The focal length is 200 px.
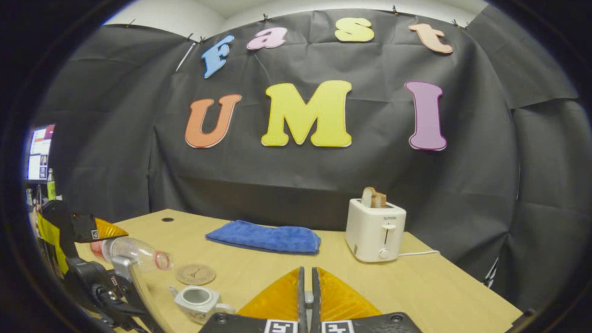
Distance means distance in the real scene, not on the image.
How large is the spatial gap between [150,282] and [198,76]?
48.75 inches

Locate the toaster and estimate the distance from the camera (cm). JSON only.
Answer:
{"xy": [373, 231], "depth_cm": 44.5}

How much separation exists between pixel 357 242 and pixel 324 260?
0.107 metres

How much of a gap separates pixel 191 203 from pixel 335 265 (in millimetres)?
843

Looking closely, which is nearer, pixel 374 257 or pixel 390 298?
pixel 390 298

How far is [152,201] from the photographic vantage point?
103.0 cm

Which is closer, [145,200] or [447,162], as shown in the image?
[447,162]

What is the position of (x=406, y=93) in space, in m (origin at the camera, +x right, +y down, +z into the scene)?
(0.419, -0.344, 0.644)

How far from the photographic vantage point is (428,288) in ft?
0.902

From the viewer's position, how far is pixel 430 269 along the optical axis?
35.9 cm

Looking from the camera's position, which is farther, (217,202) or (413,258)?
(217,202)

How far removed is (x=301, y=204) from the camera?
2.525 ft

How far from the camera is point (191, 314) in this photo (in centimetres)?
16.9

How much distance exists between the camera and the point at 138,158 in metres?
0.935

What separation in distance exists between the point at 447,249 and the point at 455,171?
14.27 inches

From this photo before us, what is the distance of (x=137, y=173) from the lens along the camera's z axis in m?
0.933

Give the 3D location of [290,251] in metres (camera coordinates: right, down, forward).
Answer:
(-0.017, 0.269, 0.514)

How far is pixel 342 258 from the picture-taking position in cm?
48.3
